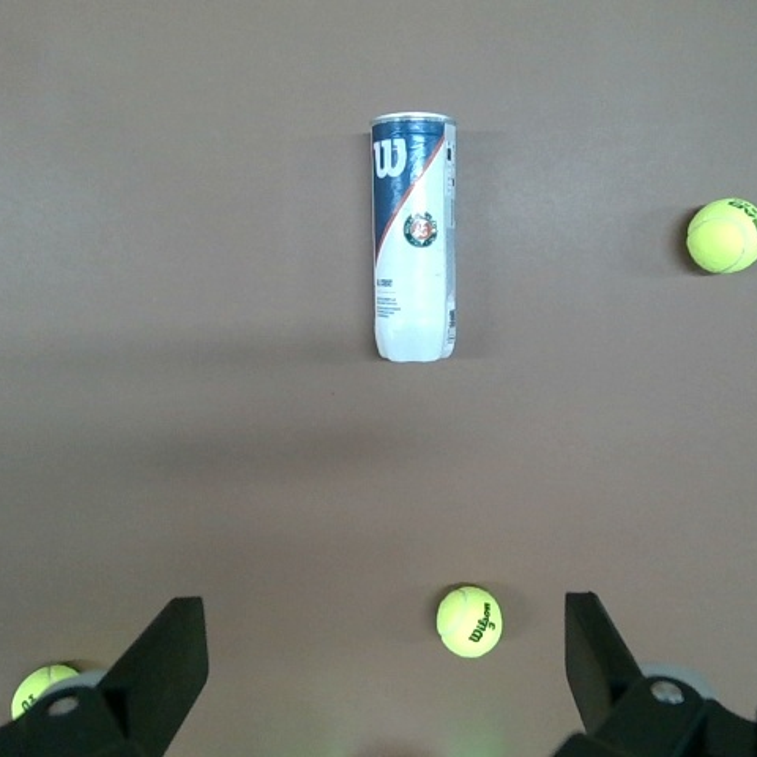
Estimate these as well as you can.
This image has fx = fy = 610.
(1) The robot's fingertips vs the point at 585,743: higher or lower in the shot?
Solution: higher
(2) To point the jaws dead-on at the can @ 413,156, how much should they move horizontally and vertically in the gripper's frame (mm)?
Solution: right by 4 mm, up by 205 mm
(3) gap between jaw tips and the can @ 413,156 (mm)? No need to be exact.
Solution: 422 mm
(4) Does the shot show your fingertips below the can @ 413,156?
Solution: yes
